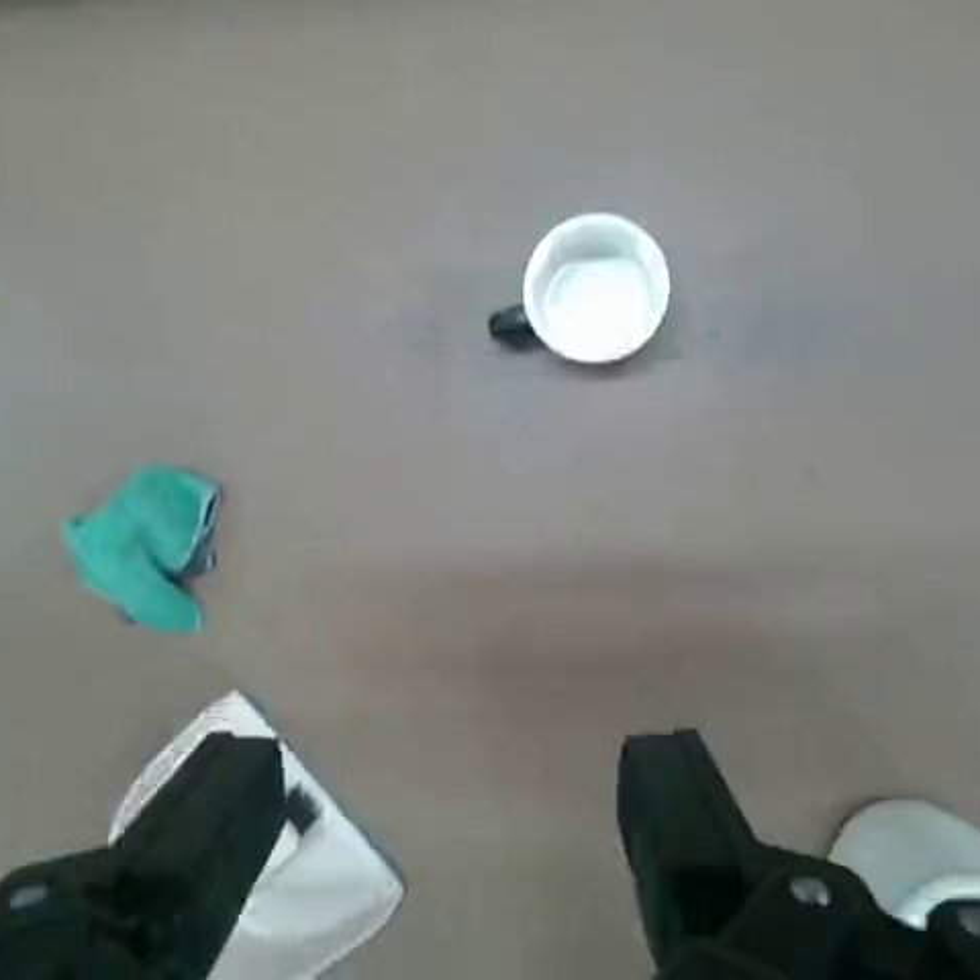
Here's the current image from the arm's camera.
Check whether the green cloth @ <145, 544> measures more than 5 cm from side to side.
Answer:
Yes
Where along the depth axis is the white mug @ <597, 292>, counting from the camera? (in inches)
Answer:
23.0 in
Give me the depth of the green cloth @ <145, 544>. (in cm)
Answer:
62.0 cm
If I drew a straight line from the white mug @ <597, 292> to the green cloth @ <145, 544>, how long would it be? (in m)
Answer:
0.400 m
